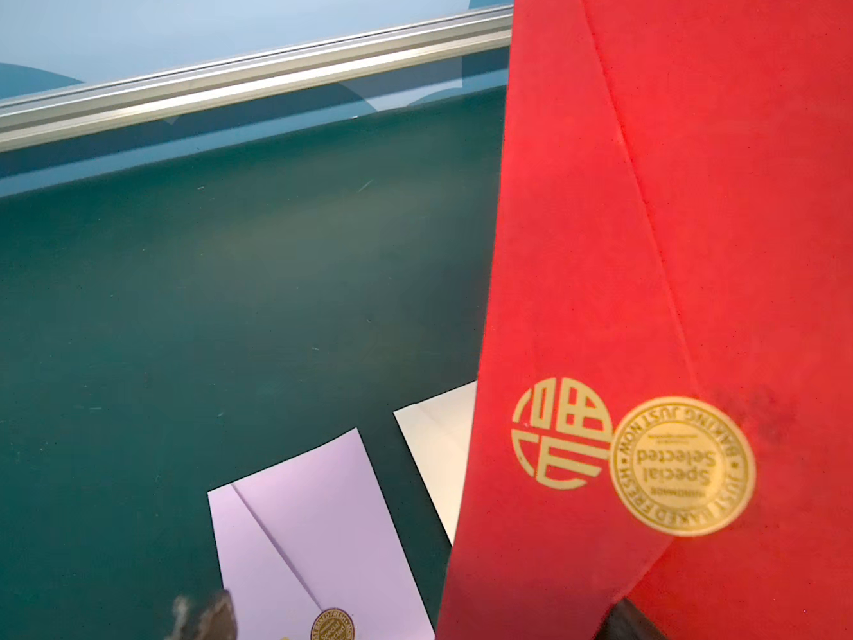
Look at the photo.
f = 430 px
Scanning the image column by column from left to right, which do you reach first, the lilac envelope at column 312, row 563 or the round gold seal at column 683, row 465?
the lilac envelope
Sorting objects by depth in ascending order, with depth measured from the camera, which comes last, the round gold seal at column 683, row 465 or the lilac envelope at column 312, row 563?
the lilac envelope
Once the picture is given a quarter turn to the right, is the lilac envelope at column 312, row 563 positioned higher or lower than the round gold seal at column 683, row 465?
higher
